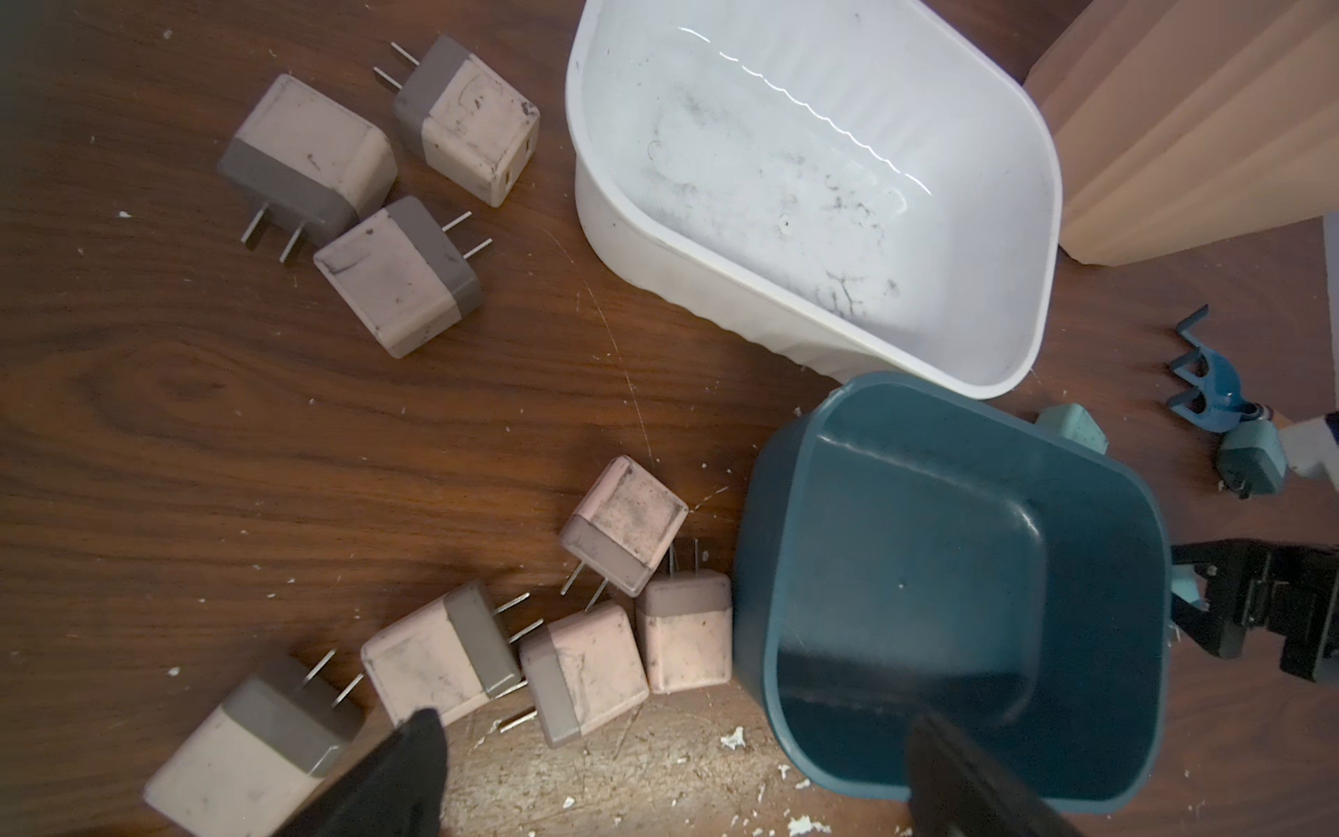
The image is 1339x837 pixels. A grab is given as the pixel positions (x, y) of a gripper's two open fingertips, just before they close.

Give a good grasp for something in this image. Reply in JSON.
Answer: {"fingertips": [[338, 340], [477, 247]]}

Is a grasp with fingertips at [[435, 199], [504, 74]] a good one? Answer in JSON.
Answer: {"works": true}

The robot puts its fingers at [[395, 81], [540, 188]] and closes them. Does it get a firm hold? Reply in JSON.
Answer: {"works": false, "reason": "blocked"}

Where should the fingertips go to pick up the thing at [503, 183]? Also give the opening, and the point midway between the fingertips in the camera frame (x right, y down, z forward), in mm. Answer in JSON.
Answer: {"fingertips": [[435, 209], [513, 75]], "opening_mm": 72, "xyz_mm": [-86, -126, 209]}

